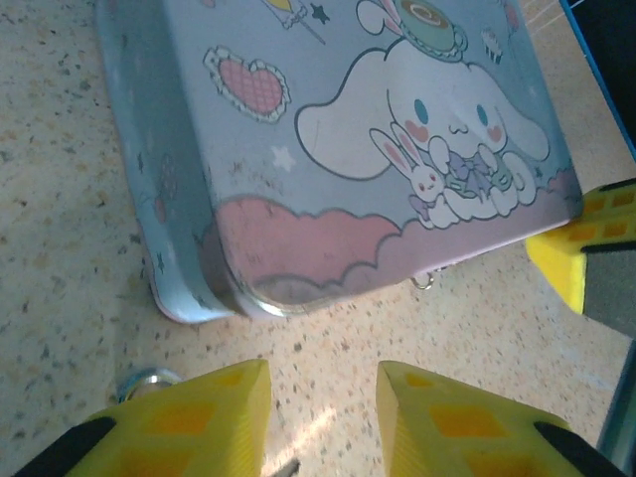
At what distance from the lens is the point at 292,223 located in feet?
0.264

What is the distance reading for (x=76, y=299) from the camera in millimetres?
119

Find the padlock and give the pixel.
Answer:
(425, 281)

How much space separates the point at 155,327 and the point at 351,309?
8.5 cm

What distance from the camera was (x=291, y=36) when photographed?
9.2 cm

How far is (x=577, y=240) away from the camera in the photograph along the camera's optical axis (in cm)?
15.9

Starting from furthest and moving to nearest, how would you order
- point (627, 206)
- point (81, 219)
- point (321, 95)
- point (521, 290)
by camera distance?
point (521, 290) > point (627, 206) > point (81, 219) > point (321, 95)

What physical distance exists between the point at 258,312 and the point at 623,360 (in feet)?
1.255

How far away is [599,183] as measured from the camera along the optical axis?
399 millimetres

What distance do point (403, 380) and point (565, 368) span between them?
258mm

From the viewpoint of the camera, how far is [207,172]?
73mm

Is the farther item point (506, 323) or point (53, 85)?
point (506, 323)

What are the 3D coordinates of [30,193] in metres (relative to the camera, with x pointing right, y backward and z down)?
(-0.090, -0.120, -0.014)

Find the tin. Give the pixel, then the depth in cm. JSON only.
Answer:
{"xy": [328, 129], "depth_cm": 9.2}

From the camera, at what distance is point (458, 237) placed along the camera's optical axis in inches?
4.39

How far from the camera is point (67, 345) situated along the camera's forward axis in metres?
0.115

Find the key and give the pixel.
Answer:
(289, 467)

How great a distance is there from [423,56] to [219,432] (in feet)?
0.391

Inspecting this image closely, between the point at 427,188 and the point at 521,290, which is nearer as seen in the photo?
the point at 427,188

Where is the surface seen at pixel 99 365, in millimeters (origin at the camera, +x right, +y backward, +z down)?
(-68, -119, 39)
